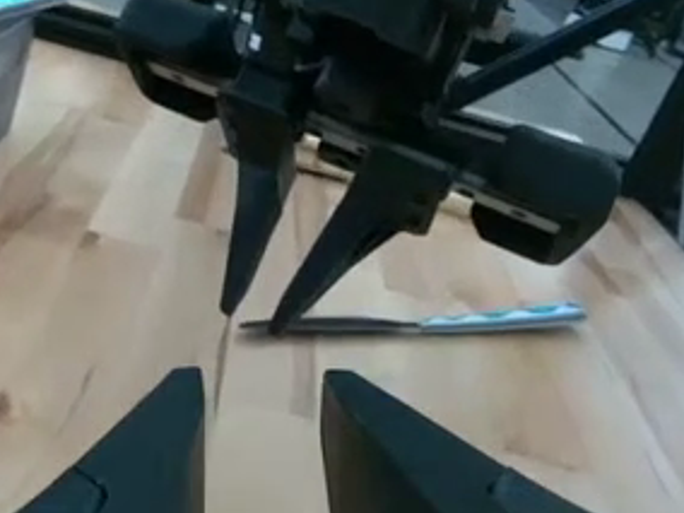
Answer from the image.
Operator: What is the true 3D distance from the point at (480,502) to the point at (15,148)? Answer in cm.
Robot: It's about 47.6 centimetres.
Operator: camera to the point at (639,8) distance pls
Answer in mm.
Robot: The depth is 722 millimetres.
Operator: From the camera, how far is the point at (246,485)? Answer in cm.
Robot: I'd say 29.6 centimetres.
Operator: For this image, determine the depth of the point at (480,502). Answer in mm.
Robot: Roughly 71 millimetres from the viewpoint.
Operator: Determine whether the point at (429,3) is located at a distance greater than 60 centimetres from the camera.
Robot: No
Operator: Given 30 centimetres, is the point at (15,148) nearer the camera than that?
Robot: No
